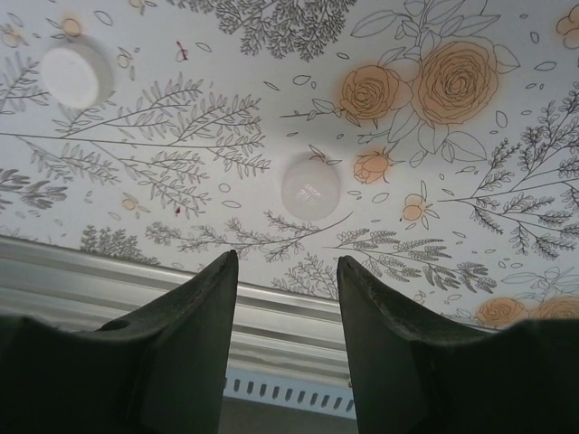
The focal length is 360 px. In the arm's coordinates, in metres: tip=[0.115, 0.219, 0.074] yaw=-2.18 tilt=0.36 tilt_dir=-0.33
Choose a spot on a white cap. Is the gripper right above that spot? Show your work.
White cap: at (77, 76)
Spot straight below the gripper: (299, 195)
Error right in the picture ≈ -0.108 m
Error up in the picture ≈ 0.065 m
Picture right, in the arm's axes = (cos(yaw), sin(yaw)) = (cos(-2.18), sin(-2.18)) = (-0.572, -0.820)
Picture up, in the arm's axes = (-sin(yaw), cos(yaw)) = (0.820, -0.572)
Move = error right × picture right + error up × picture up = -0.108 × (-0.572, -0.820) + 0.065 × (0.820, -0.572) = (0.115, 0.051) m
Target = tip + move = (0.115, 0.219) + (0.115, 0.051) = (0.230, 0.270) m
Distance to move = √(0.115² + 0.051²) = 0.126 m
Lined up (within 0.02 m)? 0.126 ≥ 0.02, so no
